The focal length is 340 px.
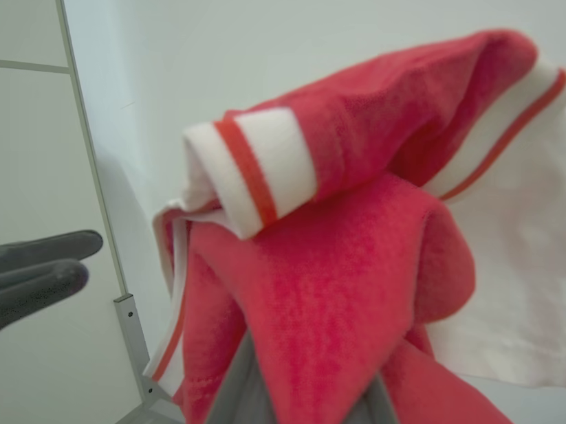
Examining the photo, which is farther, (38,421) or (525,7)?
(38,421)

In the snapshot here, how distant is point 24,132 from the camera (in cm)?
52.1

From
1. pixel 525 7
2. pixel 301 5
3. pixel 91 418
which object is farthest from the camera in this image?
pixel 91 418

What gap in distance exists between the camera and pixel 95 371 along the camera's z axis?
1.991 feet

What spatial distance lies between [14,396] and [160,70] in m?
0.581

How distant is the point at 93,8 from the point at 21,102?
277 millimetres

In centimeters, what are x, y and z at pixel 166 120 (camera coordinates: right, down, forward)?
(-21.2, -16.6, 64.8)

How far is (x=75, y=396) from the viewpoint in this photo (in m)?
0.588

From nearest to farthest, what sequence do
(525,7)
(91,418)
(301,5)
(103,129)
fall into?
1. (525,7)
2. (301,5)
3. (91,418)
4. (103,129)

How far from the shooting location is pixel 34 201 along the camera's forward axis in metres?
0.545

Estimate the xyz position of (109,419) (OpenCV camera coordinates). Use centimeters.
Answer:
(-33.8, 40.2, 63.8)

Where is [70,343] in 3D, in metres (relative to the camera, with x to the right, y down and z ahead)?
(-0.356, 0.221, 0.568)

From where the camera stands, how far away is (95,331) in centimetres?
59.6

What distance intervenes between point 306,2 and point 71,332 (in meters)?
0.628

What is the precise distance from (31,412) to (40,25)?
0.596 metres

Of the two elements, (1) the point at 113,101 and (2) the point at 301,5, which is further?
(1) the point at 113,101

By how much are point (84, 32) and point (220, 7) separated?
1.039 feet

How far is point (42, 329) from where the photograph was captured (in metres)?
0.549

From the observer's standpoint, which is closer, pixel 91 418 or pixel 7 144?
pixel 7 144

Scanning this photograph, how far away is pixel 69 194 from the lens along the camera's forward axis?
574 mm

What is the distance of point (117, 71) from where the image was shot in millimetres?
679

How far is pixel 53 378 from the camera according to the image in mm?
558

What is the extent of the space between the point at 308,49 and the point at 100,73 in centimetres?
43.8
